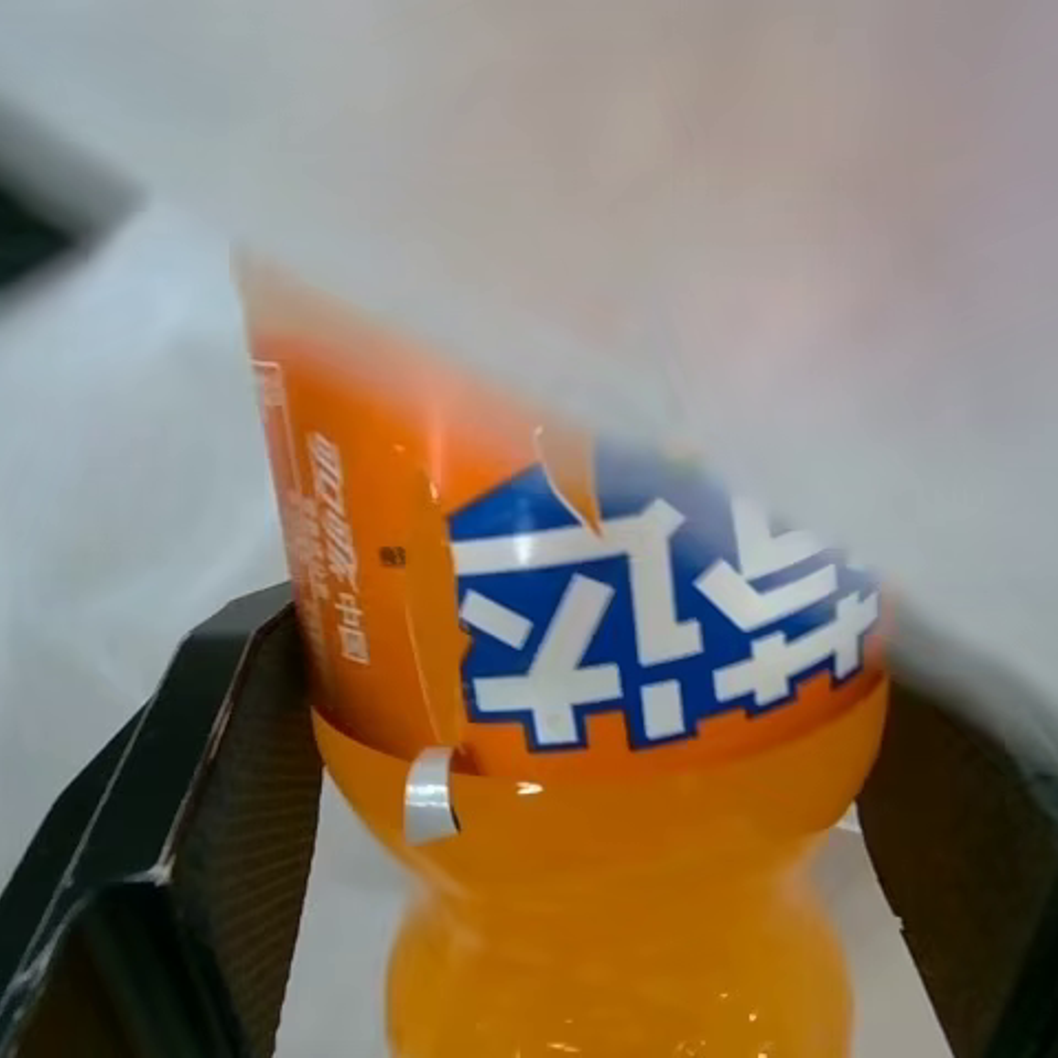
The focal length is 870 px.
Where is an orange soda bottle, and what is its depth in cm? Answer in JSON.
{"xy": [640, 662], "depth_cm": 6.6}
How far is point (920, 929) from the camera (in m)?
0.079
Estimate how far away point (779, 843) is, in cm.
7.3
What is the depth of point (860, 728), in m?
0.074
